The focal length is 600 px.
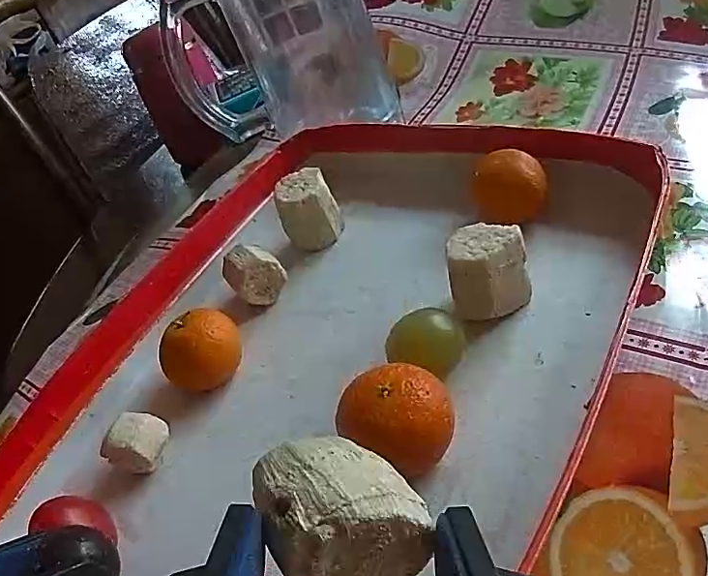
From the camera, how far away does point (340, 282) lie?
0.875 ft

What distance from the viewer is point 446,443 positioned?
0.172 meters

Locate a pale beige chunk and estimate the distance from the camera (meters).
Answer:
[342,521], 0.106 meters

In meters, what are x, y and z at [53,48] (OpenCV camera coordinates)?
(-0.372, -0.314, 0.642)

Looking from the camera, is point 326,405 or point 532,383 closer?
point 532,383

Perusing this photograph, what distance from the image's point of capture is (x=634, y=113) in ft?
1.005

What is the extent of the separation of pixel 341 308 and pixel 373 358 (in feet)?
0.116

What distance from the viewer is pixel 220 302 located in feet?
0.933

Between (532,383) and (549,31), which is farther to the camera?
(549,31)

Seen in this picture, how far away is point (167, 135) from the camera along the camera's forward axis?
1.690 ft

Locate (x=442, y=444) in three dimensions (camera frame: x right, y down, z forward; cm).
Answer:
(2.6, 4.6, 17.1)

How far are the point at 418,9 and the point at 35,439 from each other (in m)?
0.396

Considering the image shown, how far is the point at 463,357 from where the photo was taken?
21.2 cm

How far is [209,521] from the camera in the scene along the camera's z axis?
19.0cm

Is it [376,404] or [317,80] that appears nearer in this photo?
[376,404]

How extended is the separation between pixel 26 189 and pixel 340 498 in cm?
120.3

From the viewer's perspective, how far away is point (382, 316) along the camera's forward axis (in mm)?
241
